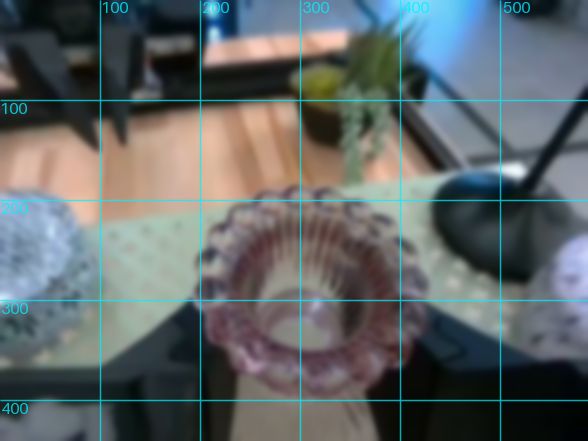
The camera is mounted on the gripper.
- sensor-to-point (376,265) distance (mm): 77
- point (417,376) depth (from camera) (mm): 69
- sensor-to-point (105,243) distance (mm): 186
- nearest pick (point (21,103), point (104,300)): point (104,300)
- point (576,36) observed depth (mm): 2695
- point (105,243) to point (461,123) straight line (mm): 2073
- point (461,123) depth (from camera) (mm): 1993
